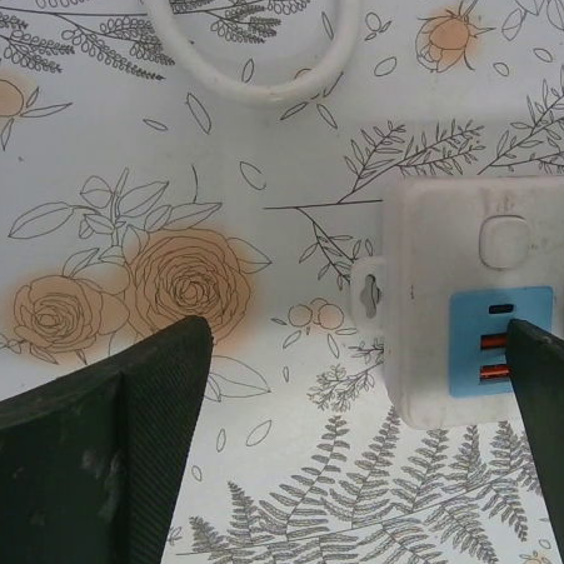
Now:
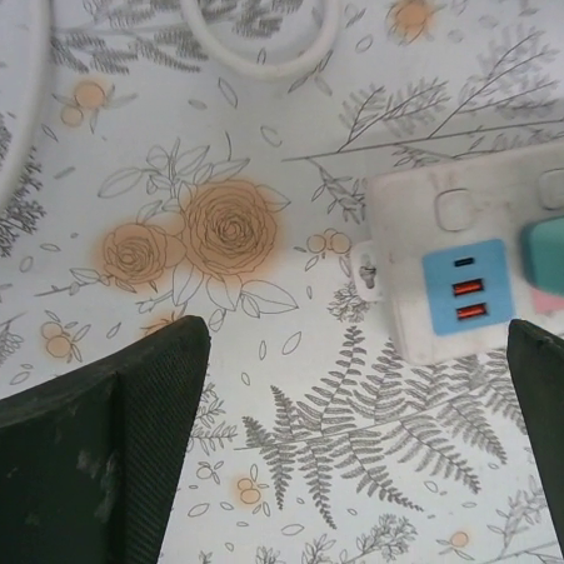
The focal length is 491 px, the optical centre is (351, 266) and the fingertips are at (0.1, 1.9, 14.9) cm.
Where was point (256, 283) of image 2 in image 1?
[220, 359]
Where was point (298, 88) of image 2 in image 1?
[293, 115]
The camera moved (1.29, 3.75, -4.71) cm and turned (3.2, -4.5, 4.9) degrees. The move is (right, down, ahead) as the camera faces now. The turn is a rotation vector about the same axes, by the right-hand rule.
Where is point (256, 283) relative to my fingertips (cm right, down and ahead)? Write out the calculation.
Same point in image 1: (220, 359)
Lens distortion: small
Without the rotation = (220, 359) rotated by (-3.2, 4.5, -4.9) degrees = (269, 395)
Disparity in y = 395 - 283 = 112 px
Pixels from centre = 395 - 266 = 129 px
Depth = (focal length * move down - pixels from centre * move ahead) / disparity = (491 * 3.75 - 129 * (-4.71)) / 112 = (1841.25 - (-607.59)) / 112 = 2448.84 / 112 = 21.9 cm
Right of the camera = (x - centre x) * depth / focal length = (256 - 351) * 21.9 / 491 = -4.2 cm
Down from the camera = (y - centre y) * depth / focal length = (283 - 266) * 21.9 / 491 = 0.8 cm
From the fingertips = (right, down, depth) - fingertips = (-4.2, 0.8, 21.9) - (0.1, 1.9, 14.9) = (-4.3, -1.1, 7.0) cm
Between the fingers? no
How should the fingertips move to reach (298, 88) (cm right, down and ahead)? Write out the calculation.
Same point in image 1: (293, 115)
Lens distortion: small
Without the rotation = (293, 115) rotated by (-3.2, 4.5, -4.9) degrees = (321, 149)
Disparity in y = 149 - 88 = 61 px
Pixels from centre = 149 - 266 = -117 px
Depth = (focal length * move down - pixels from centre * move ahead) / disparity = (491 * 3.75 - (-117) * (-4.71)) / 61 = (1841.25 - 551.07) / 61 = 1290.18 / 61 = 21.2 cm
Right of the camera = (x - centre x) * depth / focal length = (298 - 351) * 21.2 / 491 = -2.3 cm
Down from the camera = (y - centre y) * depth / focal length = (88 - 266) * 21.2 / 491 = -7.7 cm
From the fingertips = (right, down, depth) - fingertips = (-2.3, -7.7, 21.2) - (0.1, 1.9, 14.9) = (-2.4, -9.6, 6.3) cm
Between the fingers? no
